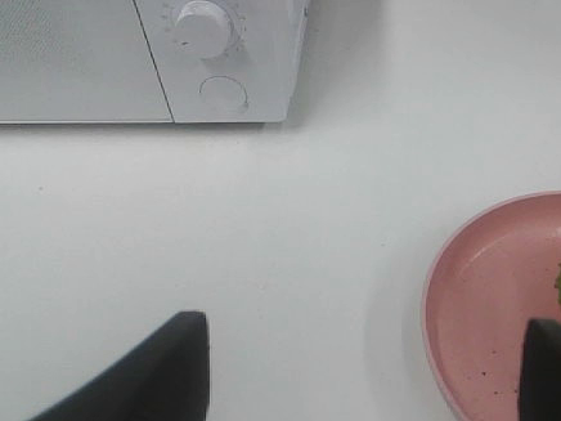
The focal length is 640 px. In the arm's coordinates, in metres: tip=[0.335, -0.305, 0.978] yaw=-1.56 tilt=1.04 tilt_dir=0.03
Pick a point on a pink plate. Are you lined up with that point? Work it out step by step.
Pink plate: pixel (487, 308)
Spot straight below the gripper: below the picture
Error right in the picture: about 0.074 m
Error up in the picture: about 0.145 m
Picture right, in the arm's axes = (cos(yaw), sin(yaw)) = (cos(-1.56), sin(-1.56)) = (0.011, -1.000)
Picture up, in the arm's axes = (-sin(yaw), cos(yaw)) = (1.000, 0.011)
Move = error right * picture right + error up * picture up = 0.074 * (0.011, -1.000) + 0.145 * (1.000, 0.011) = (0.146, -0.072) m
Target = tip + move = (0.335, -0.305) + (0.146, -0.072) = (0.481, -0.377) m
Length of the move = sqrt(0.146^2 + (-0.072)^2) = 0.163 m
Lined up (within 0.02 m)? 0.163 >= 0.02, so no
